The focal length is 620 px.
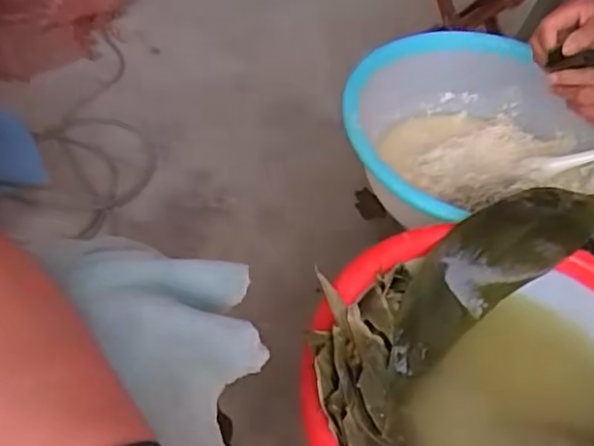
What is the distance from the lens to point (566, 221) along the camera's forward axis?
0.66 metres

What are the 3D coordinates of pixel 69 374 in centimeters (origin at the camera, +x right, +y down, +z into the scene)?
(-10.5, 7.0, 28.2)

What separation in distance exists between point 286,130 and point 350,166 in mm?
154

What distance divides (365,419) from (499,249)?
22.4 cm

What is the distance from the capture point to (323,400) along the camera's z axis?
500 millimetres

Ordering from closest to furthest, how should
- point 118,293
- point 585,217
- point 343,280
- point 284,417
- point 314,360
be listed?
point 118,293, point 314,360, point 343,280, point 585,217, point 284,417

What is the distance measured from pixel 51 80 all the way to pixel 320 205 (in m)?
0.71

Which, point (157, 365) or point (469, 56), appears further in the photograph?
point (469, 56)

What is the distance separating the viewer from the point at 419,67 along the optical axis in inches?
35.04

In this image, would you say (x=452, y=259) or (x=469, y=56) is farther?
(x=469, y=56)

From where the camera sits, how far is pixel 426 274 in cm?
61.9

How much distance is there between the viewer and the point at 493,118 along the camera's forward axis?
92.5 centimetres

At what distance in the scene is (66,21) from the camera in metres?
1.38

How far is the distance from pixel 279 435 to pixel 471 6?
0.93 metres

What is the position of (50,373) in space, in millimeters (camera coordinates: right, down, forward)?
(-112, 69, 279)

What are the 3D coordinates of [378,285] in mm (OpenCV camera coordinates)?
(79, 61, 602)

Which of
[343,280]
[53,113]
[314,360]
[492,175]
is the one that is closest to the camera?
[314,360]

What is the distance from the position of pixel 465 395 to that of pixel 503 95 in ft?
1.59

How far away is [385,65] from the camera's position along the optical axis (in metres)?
0.89

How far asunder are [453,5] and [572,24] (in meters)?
0.63

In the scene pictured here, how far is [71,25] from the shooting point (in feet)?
4.55

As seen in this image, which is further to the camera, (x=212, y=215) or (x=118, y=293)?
(x=212, y=215)

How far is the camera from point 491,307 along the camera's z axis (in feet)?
2.08
